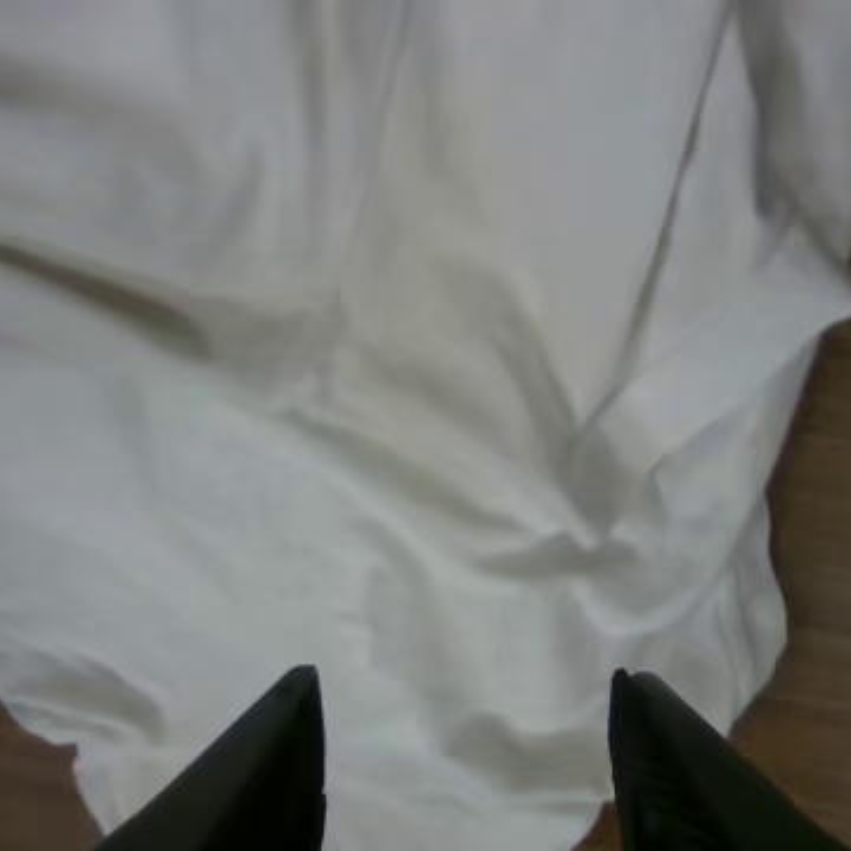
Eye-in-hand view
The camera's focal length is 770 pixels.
the white fabric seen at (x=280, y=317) left-right relation to gripper = left
end effector to the white fabric axial (mm) = 139
wrist image vertical delta from the tool axis to the white fabric (mm) = up: 8
